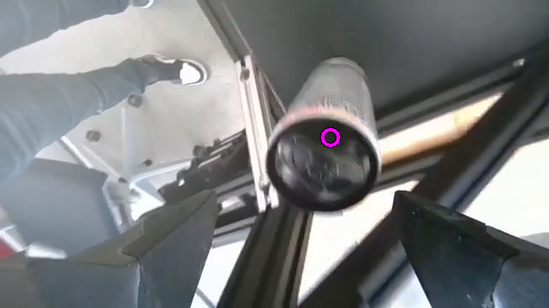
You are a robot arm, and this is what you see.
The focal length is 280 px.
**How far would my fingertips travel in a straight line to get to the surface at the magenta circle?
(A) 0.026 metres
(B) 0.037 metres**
B

